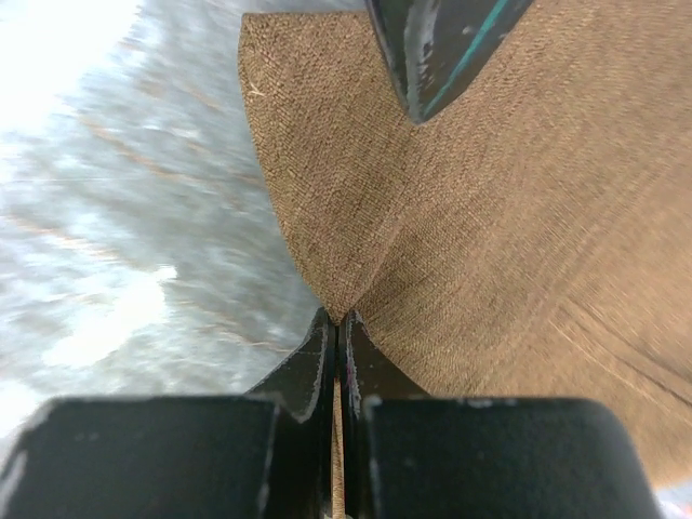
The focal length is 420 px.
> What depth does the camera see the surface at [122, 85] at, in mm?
114
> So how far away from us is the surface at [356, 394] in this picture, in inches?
3.1
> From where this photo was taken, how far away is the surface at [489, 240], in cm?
15.5
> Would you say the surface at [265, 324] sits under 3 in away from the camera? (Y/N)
N
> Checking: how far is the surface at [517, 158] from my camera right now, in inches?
5.9
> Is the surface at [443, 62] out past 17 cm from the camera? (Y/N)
N
